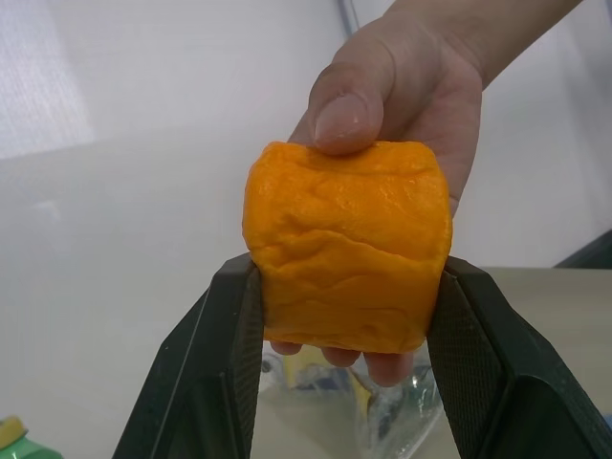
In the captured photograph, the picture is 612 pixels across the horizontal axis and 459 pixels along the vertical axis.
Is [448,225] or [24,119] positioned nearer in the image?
[448,225]

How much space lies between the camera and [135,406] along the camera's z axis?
0.061 metres

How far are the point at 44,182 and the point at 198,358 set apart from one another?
0.601 m

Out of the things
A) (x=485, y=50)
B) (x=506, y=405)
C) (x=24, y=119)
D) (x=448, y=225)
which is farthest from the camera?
(x=24, y=119)

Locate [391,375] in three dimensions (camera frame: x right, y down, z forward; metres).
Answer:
(0.027, 0.046, 0.121)

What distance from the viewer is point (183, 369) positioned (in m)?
0.061

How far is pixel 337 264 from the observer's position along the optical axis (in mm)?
83

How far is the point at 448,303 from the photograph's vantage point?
8.1cm

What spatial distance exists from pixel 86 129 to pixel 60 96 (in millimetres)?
56

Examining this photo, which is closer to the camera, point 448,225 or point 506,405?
point 506,405

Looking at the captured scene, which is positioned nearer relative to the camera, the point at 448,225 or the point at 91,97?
the point at 448,225

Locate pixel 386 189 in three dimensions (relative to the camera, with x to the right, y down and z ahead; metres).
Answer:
(0.018, -0.010, 0.087)

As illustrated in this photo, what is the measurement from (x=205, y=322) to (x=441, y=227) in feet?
0.174

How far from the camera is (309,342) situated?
0.100 metres

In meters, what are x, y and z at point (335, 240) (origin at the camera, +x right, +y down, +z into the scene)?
(0.006, 0.002, 0.083)

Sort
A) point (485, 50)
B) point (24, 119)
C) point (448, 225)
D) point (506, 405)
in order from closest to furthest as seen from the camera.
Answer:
1. point (506, 405)
2. point (448, 225)
3. point (485, 50)
4. point (24, 119)

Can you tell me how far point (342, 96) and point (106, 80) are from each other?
61.4 centimetres

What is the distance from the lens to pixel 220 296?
0.074 metres

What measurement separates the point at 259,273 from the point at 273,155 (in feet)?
0.097

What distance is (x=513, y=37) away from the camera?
0.181m

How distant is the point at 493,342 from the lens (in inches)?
2.55

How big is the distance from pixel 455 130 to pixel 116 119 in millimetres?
574

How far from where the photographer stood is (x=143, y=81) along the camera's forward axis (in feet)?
1.987
